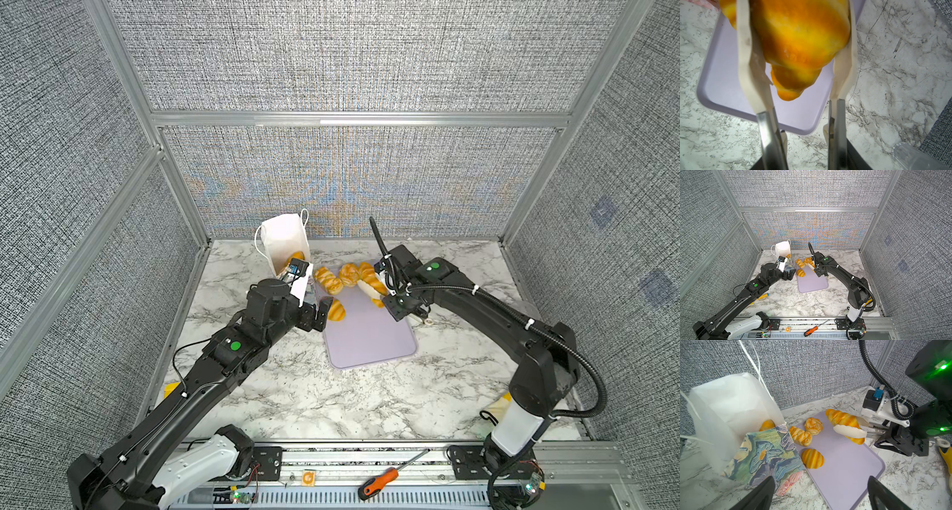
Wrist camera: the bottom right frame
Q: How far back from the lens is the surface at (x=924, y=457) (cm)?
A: From where the picture was taken, the surface at (x=924, y=457) is about 41.3 cm away.
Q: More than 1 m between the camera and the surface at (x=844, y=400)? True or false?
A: false
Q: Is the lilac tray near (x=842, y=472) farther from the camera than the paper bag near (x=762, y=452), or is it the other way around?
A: Ranking the lilac tray near (x=842, y=472) and the paper bag near (x=762, y=452) by depth, the farther comes out as the lilac tray.
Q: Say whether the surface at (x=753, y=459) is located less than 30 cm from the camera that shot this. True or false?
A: true
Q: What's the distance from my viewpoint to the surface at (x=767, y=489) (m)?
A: The surface at (x=767, y=489) appears at a camera distance of 0.084 m.
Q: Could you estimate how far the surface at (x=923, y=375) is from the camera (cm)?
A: From the viewpoint of this photo, the surface at (x=923, y=375) is 11.7 cm away.
